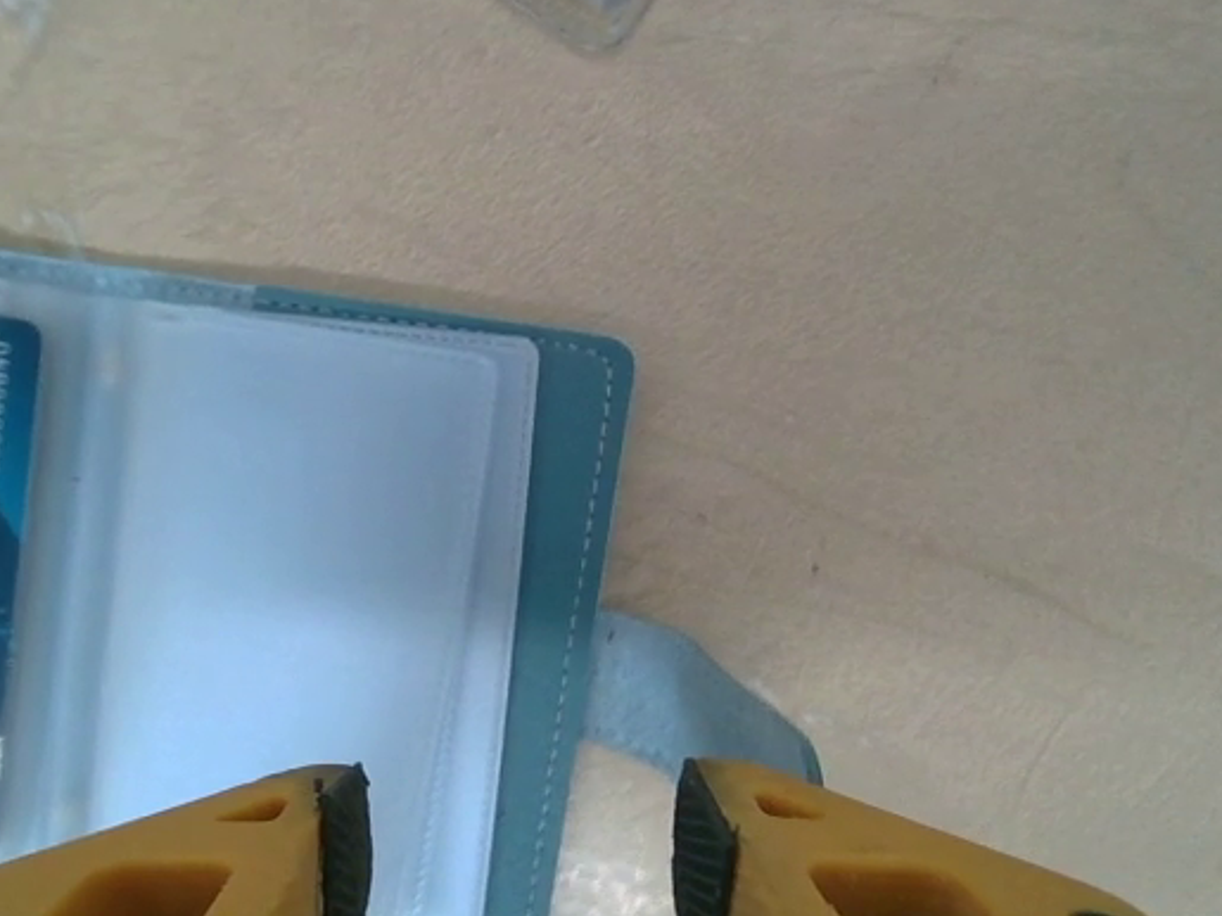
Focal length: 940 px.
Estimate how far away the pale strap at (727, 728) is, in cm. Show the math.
Physical size ≈ 3.9 cm
Edge pixels: (595, 669), (819, 769)
Apparent size = √((819 - 595)² + (769 - 669)²) = 245 px
Distance from the camera = focal length · physical size / apparent size = 940 · 3.9 / 245 = 15.0 cm
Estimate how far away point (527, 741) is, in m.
0.147
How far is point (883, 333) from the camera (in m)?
0.142
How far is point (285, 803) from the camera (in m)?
0.081
